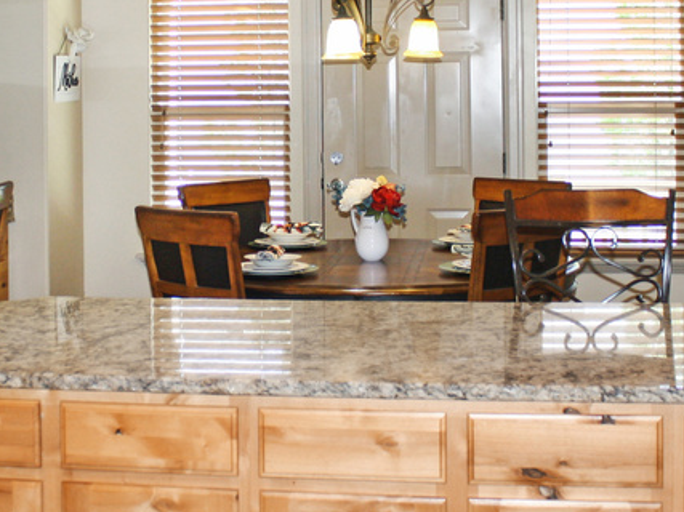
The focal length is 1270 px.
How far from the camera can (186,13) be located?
6.48 metres

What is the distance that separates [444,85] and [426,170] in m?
0.43

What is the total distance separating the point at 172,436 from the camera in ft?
7.21

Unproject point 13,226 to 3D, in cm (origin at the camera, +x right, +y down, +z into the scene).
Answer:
(-162, -15, 617)

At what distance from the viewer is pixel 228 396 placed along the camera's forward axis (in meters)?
2.19

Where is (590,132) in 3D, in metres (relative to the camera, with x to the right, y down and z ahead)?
(1.22, -0.61, 6.39)

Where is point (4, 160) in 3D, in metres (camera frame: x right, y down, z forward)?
(-1.66, -0.47, 6.12)

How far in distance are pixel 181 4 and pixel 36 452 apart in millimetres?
4572

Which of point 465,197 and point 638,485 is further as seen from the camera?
point 465,197

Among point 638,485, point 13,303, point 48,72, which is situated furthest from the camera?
point 48,72

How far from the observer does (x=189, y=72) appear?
652cm

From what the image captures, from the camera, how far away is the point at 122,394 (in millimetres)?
2201

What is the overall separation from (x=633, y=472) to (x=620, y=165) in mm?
4401

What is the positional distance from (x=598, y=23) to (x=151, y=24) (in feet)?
7.36

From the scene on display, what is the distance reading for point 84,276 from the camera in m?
6.68

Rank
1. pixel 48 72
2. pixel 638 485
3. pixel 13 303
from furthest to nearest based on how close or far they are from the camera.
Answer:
1. pixel 48 72
2. pixel 13 303
3. pixel 638 485

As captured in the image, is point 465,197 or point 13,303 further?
point 465,197

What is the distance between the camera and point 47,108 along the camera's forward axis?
19.9 feet

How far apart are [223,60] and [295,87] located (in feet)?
1.33

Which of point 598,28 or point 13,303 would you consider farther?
point 598,28

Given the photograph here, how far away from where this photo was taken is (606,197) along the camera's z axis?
3203 millimetres

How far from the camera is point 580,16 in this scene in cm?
634

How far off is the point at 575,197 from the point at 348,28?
1962mm
